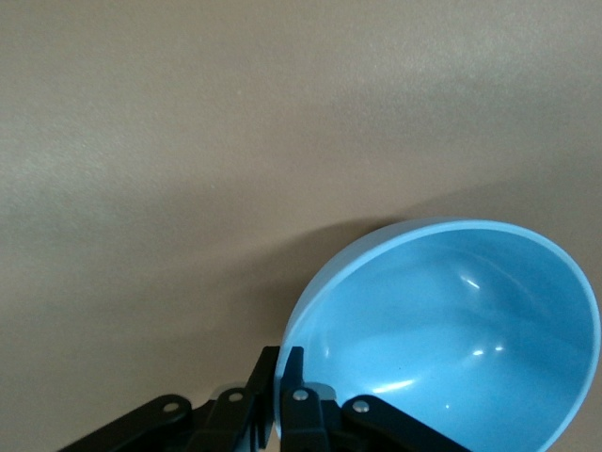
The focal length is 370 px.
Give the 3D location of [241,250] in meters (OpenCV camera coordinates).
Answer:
(-0.031, 0.010, 0.179)

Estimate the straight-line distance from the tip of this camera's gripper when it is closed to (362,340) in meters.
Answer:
0.043

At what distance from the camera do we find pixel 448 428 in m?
0.167

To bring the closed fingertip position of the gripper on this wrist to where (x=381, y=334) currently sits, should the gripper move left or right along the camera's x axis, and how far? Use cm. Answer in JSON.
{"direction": "right", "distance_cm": 4.9}

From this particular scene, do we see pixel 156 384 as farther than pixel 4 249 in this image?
Yes

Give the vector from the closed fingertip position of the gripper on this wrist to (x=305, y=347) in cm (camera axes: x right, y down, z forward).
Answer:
(1.1, -0.8, 0.2)

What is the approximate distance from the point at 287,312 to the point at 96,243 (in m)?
0.099

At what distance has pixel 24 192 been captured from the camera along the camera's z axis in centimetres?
16.6

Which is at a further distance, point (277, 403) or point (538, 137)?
point (538, 137)

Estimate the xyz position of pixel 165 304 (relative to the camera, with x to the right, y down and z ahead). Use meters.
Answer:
(-0.070, 0.037, 0.183)

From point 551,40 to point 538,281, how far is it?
11.0 centimetres

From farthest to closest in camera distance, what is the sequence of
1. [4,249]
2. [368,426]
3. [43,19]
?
1. [4,249]
2. [43,19]
3. [368,426]

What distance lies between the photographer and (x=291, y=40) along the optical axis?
159 mm

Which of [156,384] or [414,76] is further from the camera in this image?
[156,384]

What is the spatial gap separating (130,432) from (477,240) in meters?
0.149

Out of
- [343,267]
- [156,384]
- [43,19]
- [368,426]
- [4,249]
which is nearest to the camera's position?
[368,426]

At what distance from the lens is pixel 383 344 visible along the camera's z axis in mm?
181

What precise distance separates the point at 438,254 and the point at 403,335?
0.145 feet

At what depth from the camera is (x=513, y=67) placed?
0.168 metres

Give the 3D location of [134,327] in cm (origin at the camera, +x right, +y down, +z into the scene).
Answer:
(-8.6, 4.9, 18.5)

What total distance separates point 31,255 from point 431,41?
21.1 centimetres

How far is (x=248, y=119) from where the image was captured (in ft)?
0.541

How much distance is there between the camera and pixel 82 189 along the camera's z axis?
16.7 cm

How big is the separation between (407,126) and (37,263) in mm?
188

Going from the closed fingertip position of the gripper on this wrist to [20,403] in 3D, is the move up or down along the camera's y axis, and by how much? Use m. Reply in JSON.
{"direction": "down", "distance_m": 0.029}

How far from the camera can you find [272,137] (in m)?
0.168

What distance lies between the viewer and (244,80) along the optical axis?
161 mm
